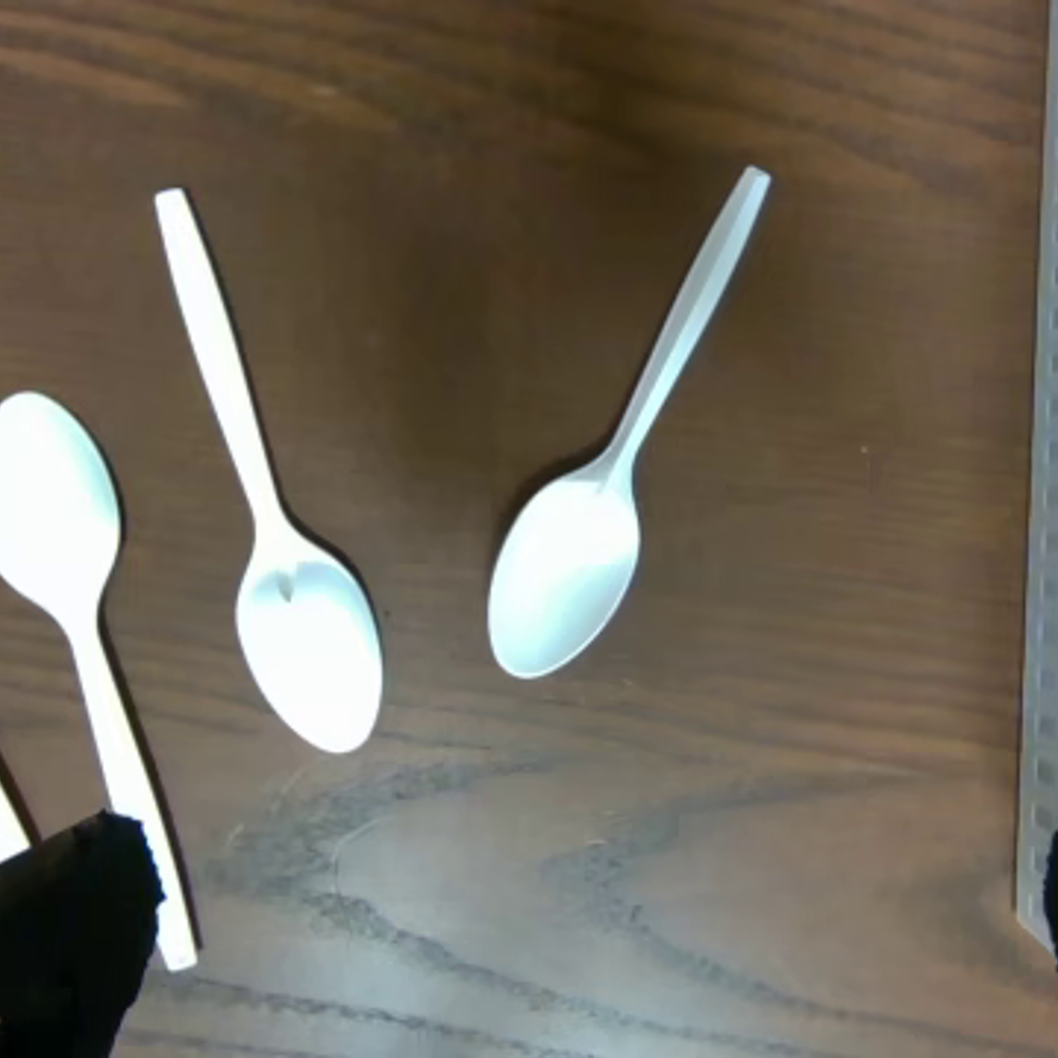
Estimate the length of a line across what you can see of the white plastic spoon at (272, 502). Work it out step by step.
True size ≈ 16.6 cm
Edge pixels: (190, 203), (340, 750)
Apparent size = √((340 − 190)² + (750 − 203)²) = 567 px
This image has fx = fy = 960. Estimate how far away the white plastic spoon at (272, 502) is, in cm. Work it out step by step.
Distance from the camera = focal length × true size / apparent size = 960 × 16.6 / 567 = 28.1 cm
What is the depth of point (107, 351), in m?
0.275
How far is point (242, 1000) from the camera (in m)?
0.273
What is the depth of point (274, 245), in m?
0.280
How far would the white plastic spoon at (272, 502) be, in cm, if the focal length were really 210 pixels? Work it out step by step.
Distance from the camera = focal length × true size / apparent size = 210 × 16.6 / 567 = 6.1 cm
